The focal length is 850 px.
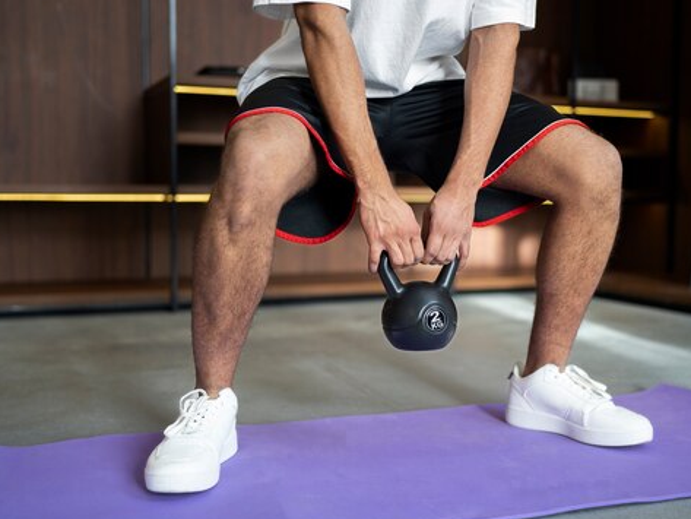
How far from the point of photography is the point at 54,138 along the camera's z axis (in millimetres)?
3514

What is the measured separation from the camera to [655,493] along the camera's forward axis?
1147 millimetres

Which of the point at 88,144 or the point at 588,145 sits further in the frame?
the point at 88,144

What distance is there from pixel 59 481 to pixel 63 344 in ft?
4.31

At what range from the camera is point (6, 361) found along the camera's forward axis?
2203mm

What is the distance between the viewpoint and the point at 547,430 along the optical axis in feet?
4.76

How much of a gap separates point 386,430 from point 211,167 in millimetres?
2391

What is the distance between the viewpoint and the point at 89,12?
3.51m

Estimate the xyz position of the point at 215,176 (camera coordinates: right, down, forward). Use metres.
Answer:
(-0.56, -0.36, 3.66)

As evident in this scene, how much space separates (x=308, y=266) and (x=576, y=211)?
2.54 meters

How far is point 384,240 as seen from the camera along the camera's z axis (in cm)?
125

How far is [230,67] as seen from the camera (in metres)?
3.24

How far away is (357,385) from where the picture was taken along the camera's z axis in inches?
75.1

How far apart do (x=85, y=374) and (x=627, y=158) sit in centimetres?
301

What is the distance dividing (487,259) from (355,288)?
102 centimetres

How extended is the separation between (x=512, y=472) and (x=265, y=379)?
2.82 feet

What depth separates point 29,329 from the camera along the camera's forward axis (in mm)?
2719

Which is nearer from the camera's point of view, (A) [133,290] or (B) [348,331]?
(B) [348,331]

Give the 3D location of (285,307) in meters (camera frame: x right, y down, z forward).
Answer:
(-0.23, 0.18, 3.24)

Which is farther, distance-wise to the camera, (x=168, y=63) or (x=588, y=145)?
(x=168, y=63)

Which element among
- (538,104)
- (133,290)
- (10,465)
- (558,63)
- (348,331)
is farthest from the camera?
(558,63)

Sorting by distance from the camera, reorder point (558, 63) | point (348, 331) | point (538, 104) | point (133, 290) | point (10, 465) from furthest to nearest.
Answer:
point (558, 63) → point (133, 290) → point (348, 331) → point (538, 104) → point (10, 465)

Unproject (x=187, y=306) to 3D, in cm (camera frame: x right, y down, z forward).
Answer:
(-59, 17, 319)
